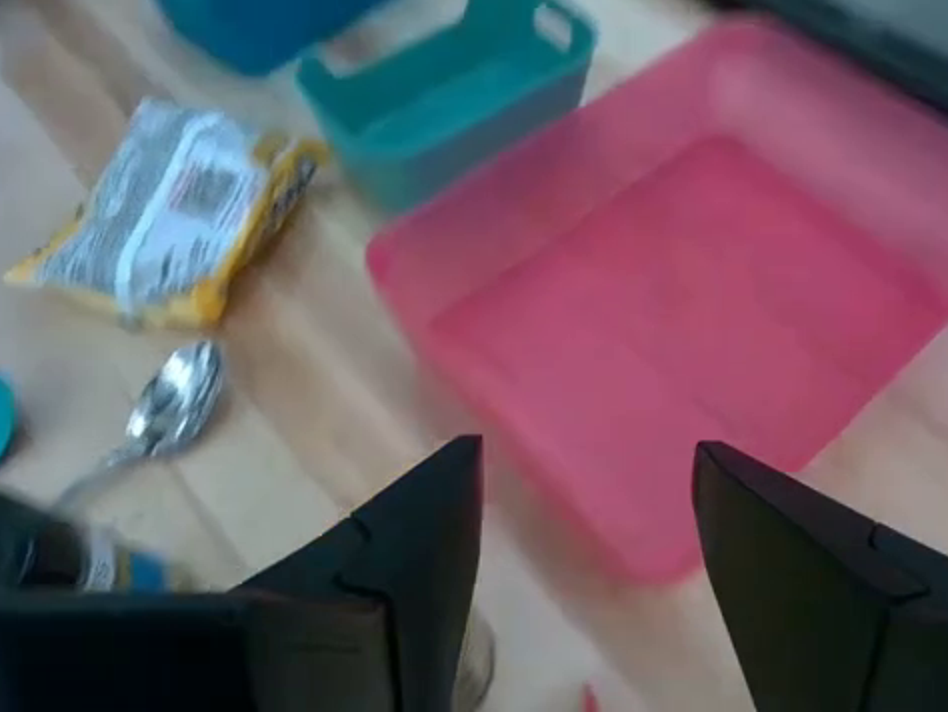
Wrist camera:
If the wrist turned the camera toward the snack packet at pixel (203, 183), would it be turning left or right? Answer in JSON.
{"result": "left"}
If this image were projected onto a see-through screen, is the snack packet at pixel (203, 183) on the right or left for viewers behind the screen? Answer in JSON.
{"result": "right"}
